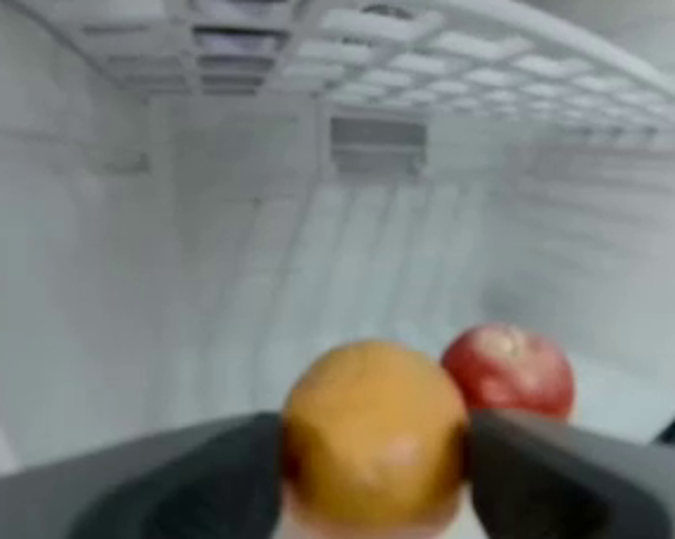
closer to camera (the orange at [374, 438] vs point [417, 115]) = The orange at [374, 438]
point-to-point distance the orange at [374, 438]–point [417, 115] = 25.0 cm
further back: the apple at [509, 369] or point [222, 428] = The apple at [509, 369]
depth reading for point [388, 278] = 30.2 cm
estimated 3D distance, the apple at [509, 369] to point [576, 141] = 22.2 cm
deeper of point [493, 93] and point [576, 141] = Point [576, 141]
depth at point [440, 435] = 9.2 cm
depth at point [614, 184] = 23.1 cm
